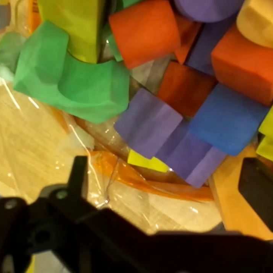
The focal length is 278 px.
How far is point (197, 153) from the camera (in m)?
0.204
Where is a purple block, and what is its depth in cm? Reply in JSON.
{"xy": [148, 123], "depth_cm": 18.1}
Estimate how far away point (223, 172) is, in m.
0.222
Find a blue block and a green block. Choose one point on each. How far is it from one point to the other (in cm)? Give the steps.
Blue block: pixel (228, 119), depth ≈ 17.8 cm
Green block: pixel (71, 87), depth ≈ 19.7 cm
Offset in the image plane ≈ 10.6 cm
Depth offset = 19.7 - 17.8 = 1.9 cm
Straight-line distance = √(offset in the image plane² + depth offset²) = √(10.6² + 1.9²) = 10.8 cm
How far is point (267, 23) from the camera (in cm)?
12.6
